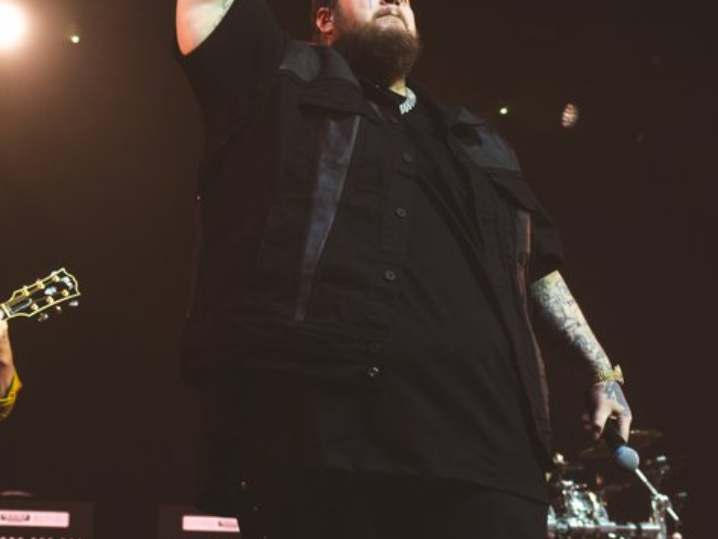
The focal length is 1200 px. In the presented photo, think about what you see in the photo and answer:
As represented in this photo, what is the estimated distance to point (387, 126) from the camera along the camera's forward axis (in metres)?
2.16

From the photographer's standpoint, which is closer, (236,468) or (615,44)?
(236,468)

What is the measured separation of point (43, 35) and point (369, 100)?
5582 mm

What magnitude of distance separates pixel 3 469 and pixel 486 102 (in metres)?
3.96

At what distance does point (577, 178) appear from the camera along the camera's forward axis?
866 cm

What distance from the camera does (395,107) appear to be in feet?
7.54

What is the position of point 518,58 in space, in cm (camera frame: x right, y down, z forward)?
(106, -141, 790)

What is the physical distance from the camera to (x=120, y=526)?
7.53 metres

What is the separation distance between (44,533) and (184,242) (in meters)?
2.10

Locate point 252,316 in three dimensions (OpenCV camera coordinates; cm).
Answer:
(-17, 7, 189)

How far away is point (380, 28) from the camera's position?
7.62 feet

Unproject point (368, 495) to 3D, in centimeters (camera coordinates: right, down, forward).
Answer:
(2, 36, 190)

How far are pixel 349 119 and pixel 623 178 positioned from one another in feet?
22.1

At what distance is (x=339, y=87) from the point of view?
2.14m

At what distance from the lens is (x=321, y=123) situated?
6.84 feet

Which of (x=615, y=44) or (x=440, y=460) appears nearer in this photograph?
(x=440, y=460)

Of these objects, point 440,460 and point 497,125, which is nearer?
point 440,460

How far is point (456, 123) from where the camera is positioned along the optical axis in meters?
2.32

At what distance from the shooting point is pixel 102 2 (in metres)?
7.27

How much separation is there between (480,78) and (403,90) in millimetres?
5795

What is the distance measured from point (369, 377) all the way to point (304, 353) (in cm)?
11
